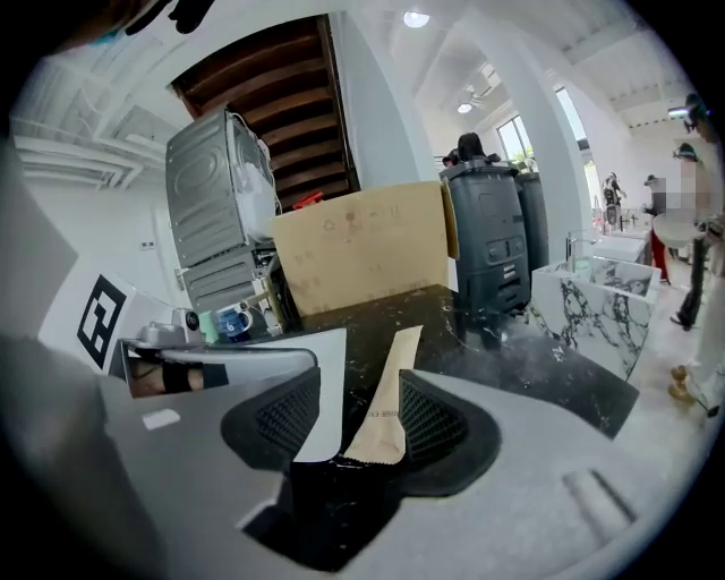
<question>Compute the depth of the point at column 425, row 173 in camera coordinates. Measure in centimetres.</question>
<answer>60.1</answer>
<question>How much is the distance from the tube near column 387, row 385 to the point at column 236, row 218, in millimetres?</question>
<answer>868</answer>
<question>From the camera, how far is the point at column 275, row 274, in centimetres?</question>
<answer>82.6</answer>
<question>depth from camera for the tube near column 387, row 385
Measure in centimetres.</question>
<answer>18.5</answer>
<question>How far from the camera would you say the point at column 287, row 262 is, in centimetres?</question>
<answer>45.8</answer>
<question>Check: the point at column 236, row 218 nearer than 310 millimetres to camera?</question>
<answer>No</answer>
